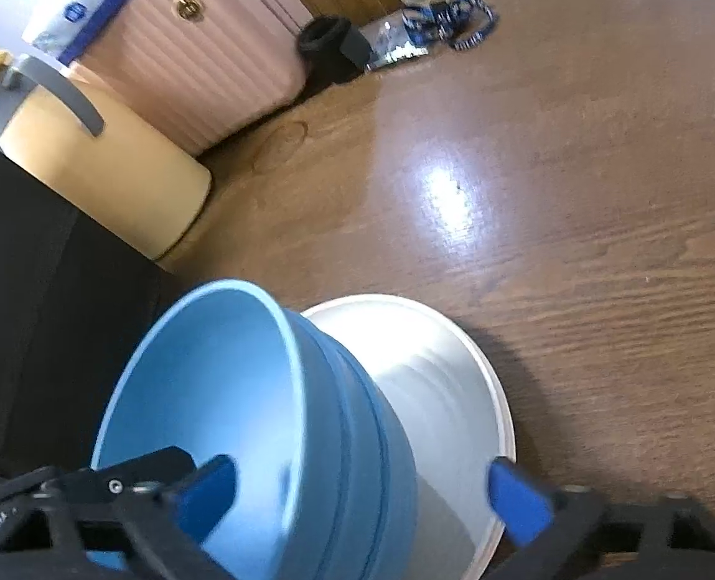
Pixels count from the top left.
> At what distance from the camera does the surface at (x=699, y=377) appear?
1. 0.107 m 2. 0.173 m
2
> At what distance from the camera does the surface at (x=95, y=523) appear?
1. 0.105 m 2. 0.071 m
2
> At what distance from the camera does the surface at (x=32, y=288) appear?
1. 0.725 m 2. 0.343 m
2
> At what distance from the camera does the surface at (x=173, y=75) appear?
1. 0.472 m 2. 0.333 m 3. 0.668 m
1
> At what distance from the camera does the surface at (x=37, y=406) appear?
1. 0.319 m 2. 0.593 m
1
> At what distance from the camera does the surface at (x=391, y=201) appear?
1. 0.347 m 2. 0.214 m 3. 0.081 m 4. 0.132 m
1
